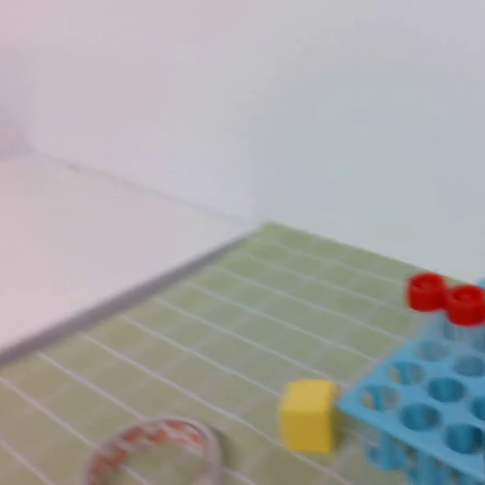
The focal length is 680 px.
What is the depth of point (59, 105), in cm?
87.5
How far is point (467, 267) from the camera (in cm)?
57.5
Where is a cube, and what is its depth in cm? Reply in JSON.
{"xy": [307, 412], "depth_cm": 40.5}
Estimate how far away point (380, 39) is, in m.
0.54
